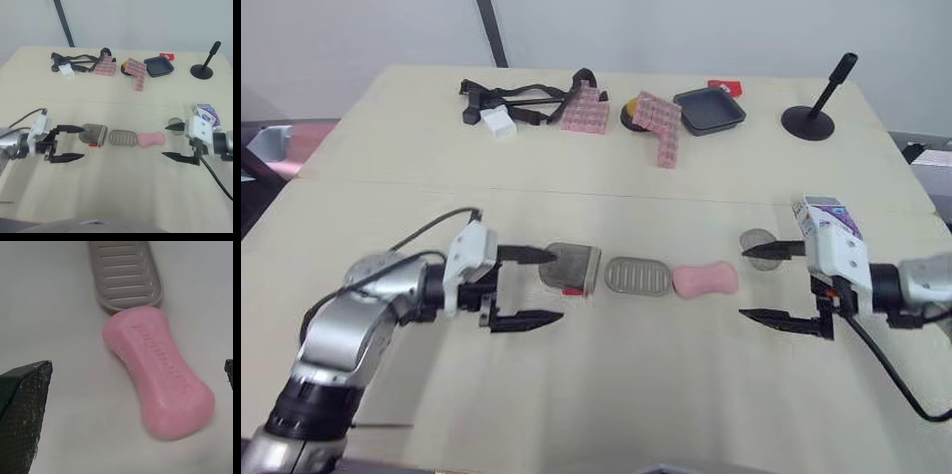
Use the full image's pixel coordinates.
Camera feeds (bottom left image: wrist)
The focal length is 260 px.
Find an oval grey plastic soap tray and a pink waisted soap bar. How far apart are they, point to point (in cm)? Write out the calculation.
Oval grey plastic soap tray: pixel (125, 266), depth ≈ 21.2 cm
Pink waisted soap bar: pixel (159, 371), depth ≈ 14.5 cm
Gap across the image ≈ 8.2 cm
Depth gap = 21.2 - 14.5 = 6.7 cm
Total distance = √(gap across the image² + depth gap²) = √(8.2² + 6.7²) = 10.6 cm
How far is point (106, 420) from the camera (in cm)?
15.2
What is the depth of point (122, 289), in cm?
20.0
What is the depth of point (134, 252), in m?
0.22
